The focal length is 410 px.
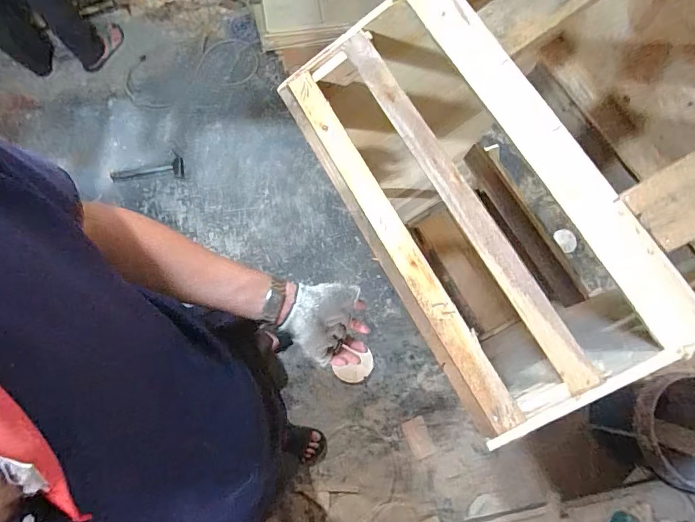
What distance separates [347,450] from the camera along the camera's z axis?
4.223 feet

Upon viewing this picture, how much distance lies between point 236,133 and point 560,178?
1.413 meters

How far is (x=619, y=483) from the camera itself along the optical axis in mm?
1218

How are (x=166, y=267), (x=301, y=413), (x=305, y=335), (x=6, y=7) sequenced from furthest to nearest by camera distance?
(x=6, y=7), (x=301, y=413), (x=305, y=335), (x=166, y=267)

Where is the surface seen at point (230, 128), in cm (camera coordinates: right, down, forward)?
(-46.3, -52.2, 161.8)

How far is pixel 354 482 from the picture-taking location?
4.118ft

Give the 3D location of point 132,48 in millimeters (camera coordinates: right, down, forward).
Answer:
(-885, -874, 1686)

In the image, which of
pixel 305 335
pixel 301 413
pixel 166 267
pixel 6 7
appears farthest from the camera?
pixel 6 7

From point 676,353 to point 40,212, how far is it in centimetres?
52.8

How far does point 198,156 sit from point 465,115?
3.557 feet

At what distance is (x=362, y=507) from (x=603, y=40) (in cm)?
129.4

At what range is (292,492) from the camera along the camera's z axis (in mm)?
1231

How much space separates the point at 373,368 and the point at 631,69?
1037mm

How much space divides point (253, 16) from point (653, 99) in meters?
1.582

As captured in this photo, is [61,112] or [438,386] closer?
[438,386]

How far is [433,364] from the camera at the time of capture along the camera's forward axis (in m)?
1.365

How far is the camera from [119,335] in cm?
28.3

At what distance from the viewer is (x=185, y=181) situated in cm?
154.5

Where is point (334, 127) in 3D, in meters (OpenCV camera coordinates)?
(-0.017, -0.168, 0.516)

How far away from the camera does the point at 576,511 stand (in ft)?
3.565

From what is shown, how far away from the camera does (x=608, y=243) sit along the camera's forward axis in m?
0.417

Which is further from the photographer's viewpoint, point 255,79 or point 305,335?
point 255,79
